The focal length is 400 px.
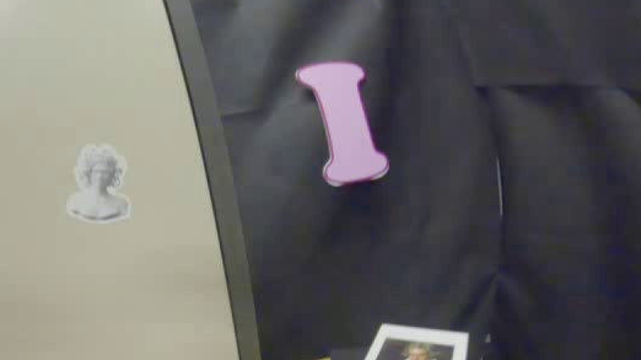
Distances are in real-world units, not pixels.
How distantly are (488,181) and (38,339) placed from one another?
0.968 meters

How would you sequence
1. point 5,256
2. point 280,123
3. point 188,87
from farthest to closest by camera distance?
point 280,123, point 188,87, point 5,256

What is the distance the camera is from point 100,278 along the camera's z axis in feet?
0.610

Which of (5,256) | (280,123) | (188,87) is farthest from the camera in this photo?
(280,123)

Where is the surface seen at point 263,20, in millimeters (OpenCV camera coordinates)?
(-73, -357, 740)

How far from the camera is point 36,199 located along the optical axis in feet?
0.554

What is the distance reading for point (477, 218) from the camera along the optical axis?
93.7 centimetres

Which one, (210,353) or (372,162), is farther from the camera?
(372,162)

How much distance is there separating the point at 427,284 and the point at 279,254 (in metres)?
0.376

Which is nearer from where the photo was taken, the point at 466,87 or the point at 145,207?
the point at 145,207

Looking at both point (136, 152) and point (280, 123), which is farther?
point (280, 123)

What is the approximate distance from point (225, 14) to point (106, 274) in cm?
67.6

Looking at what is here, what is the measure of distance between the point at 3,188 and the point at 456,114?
2.972 feet

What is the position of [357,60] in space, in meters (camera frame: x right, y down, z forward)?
(0.094, -0.277, 0.803)

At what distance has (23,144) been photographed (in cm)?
16.6

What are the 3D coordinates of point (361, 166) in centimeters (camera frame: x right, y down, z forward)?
(8.1, -3.3, 80.8)

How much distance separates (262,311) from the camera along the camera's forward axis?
0.723 m

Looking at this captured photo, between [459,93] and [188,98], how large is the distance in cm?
81.4

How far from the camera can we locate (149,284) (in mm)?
201

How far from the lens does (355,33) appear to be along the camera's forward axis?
797 millimetres

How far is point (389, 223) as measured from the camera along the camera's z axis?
0.837 m

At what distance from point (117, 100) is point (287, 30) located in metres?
0.634

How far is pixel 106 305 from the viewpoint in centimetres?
18.7
